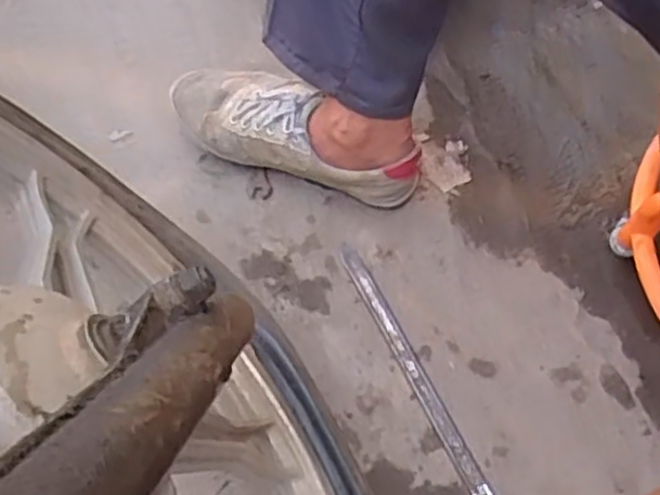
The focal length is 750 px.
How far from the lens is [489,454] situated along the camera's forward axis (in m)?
0.689

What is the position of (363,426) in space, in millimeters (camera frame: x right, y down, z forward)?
(33, 164, 707)

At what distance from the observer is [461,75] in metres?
0.844

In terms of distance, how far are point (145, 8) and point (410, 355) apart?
20.63 inches

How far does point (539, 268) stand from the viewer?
29.54 inches

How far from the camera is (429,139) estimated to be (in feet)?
2.657

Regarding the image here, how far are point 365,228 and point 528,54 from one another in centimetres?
29.2

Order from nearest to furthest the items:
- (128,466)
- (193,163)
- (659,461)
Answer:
(128,466), (659,461), (193,163)

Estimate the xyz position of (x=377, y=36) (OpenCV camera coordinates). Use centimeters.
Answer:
(3.9, -17.1, 60.0)

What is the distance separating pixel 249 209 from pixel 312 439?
0.297 m

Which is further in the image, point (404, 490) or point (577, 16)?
point (577, 16)

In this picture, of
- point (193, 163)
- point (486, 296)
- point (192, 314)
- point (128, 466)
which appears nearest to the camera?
point (128, 466)

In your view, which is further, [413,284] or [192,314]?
[413,284]

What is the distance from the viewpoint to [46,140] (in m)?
0.573

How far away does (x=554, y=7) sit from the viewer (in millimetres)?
868

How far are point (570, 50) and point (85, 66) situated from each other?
557 millimetres

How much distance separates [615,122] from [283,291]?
1.323 feet

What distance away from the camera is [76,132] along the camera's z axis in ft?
2.730

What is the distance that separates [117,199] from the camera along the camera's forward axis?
0.610 m

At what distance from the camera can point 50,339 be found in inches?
15.10

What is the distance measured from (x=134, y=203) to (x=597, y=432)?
46.0 centimetres

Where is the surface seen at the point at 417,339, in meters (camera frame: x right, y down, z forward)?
(0.086, 0.088, 0.729)
